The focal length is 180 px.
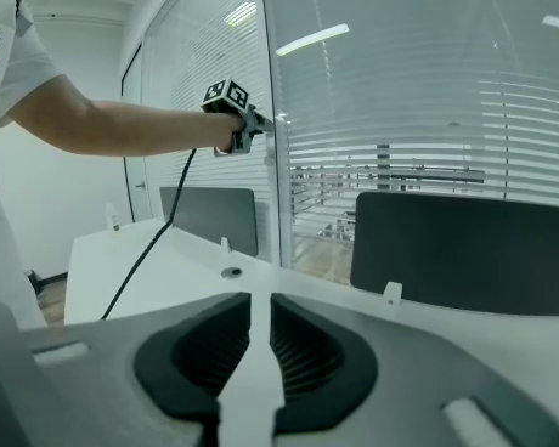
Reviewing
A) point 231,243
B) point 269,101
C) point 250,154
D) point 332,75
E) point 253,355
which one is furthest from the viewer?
point 231,243

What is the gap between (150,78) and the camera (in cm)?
85.3

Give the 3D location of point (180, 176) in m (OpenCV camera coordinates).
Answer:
(-0.513, -0.238, 0.847)

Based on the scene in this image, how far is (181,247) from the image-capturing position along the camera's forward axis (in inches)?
28.73

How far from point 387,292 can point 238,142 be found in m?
0.472

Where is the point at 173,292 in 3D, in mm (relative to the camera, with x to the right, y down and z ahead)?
(-292, 200, 455)

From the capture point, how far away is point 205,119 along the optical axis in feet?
0.936

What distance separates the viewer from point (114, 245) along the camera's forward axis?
713mm

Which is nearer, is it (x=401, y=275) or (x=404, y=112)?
(x=404, y=112)

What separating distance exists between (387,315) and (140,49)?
233.4 centimetres

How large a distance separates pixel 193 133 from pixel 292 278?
45.0 cm

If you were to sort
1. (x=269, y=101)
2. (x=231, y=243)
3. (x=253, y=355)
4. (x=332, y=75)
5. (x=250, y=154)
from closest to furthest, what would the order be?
(x=253, y=355) → (x=332, y=75) → (x=269, y=101) → (x=250, y=154) → (x=231, y=243)

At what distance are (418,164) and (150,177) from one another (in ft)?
4.903

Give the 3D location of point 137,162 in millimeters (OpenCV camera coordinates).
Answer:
(-1247, -524, 1284)

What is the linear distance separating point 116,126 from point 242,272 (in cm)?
49.3

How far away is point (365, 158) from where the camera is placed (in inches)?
15.33

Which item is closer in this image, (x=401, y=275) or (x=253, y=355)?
(x=253, y=355)

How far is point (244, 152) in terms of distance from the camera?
374mm

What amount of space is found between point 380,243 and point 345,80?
1.261 ft

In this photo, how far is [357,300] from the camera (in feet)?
1.383

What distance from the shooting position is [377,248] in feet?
1.284

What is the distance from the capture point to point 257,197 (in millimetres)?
583

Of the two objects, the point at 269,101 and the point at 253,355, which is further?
the point at 269,101
